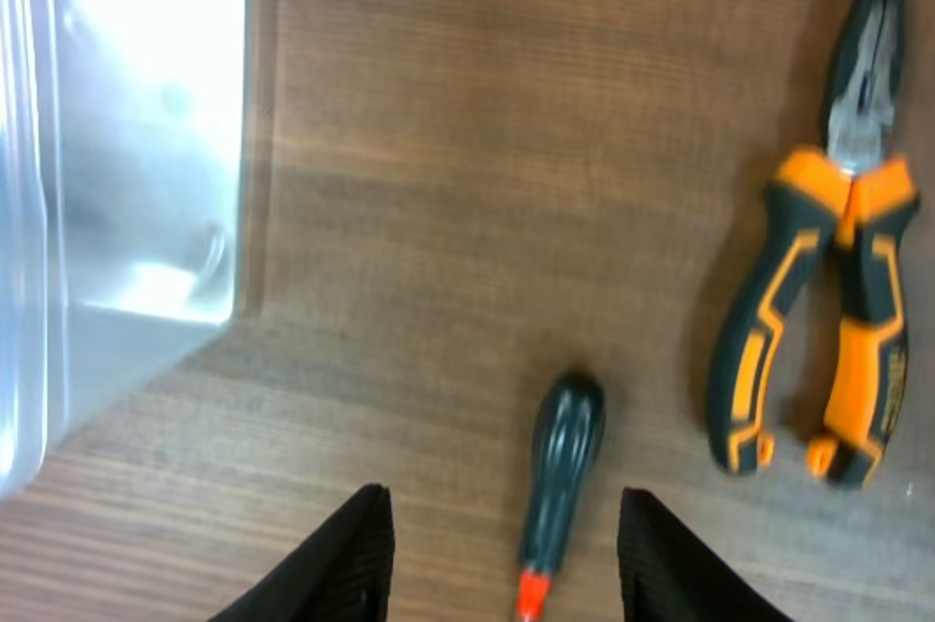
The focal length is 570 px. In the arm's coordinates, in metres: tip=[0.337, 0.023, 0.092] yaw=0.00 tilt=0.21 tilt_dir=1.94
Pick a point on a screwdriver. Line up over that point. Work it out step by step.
Screwdriver: at (572, 411)
Where the gripper would land: (531, 335)
Offset right in the image: about 0.015 m
Offset up in the image: about -0.019 m
Image right, in the arm's axes = (cos(yaw), sin(yaw)) = (cos(0.00), sin(0.00)) = (1.000, 0.000)
Image up, in the arm's axes = (-sin(yaw), cos(yaw)) = (0.000, 1.000)
Move = offset right * image right + offset up * image up = 0.015 * (1.000, 0.000) + (-0.019) * (0.000, 1.000) = (0.015, -0.019) m
Goal = tip + move = (0.337, 0.023) + (0.015, -0.019) = (0.352, 0.004) m
Length of the move = sqrt(0.015^2 + (-0.019)^2) = 0.024 m
Lined up before moving (within 0.02 m)? 0.024 >= 0.02, so no
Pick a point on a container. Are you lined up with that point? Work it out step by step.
Container: at (98, 79)
Where the gripper would land: (531, 335)
Offset right in the image: about -0.150 m
Offset up in the image: about 0.087 m
Image right, in the arm's axes = (cos(yaw), sin(yaw)) = (cos(0.00), sin(0.00)) = (1.000, 0.000)
Image up, in the arm's axes = (-sin(yaw), cos(yaw)) = (0.000, 1.000)
Move = offset right * image right + offset up * image up = -0.150 * (1.000, 0.000) + 0.087 * (0.000, 1.000) = (-0.150, 0.087) m
Goal = tip + move = (0.337, 0.023) + (-0.150, 0.087) = (0.187, 0.110) m
Length of the move = sqrt((-0.150)^2 + 0.087^2) = 0.173 m
Lined up (within 0.02 m)? 0.173 >= 0.02, so no
